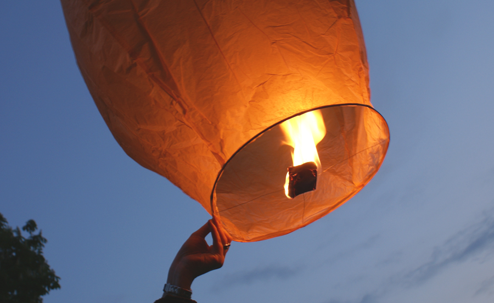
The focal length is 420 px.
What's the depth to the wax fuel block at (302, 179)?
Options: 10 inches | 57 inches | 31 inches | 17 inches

31 inches

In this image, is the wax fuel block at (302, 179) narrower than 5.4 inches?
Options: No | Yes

Yes

